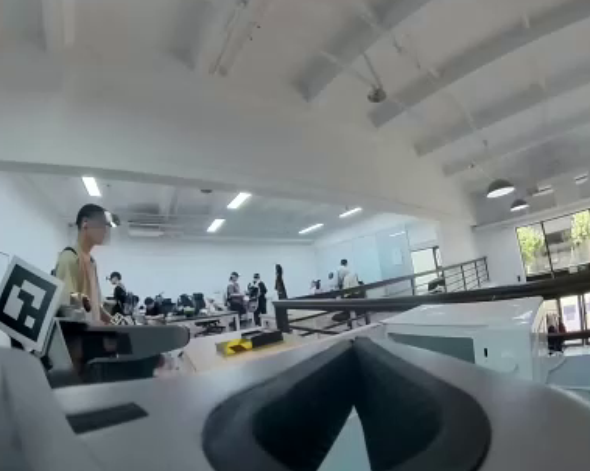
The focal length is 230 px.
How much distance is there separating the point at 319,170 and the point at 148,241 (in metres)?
4.503

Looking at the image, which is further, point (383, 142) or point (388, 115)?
point (383, 142)

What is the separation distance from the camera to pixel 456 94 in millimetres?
2756

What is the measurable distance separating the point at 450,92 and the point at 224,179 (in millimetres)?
3466

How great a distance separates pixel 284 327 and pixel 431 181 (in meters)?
4.404

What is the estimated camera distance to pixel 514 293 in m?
0.635

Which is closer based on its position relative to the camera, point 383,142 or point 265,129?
point 265,129

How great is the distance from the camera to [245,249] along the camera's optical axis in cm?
604.5

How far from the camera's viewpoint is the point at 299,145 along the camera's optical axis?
2.922m

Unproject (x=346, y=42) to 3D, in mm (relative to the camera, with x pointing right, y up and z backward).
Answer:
(484, 2274, -2229)

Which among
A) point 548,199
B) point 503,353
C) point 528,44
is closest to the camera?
point 503,353

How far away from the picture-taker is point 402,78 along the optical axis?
8.892 feet

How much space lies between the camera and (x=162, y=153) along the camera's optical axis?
207.2cm

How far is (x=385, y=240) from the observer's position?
5289mm

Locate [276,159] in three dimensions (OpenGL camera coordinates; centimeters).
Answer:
(-23.6, 88.1, -269.9)

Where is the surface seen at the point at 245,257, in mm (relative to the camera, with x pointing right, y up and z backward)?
(-1238, -538, -5948)

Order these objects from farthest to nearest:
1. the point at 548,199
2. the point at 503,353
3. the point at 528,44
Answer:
the point at 548,199 > the point at 528,44 > the point at 503,353

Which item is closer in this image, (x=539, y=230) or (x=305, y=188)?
(x=305, y=188)

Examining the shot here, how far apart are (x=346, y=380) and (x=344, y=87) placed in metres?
3.574

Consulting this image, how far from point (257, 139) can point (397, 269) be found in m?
4.074

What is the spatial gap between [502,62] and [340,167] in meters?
2.913

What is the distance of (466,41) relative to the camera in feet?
6.326

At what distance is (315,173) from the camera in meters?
2.963
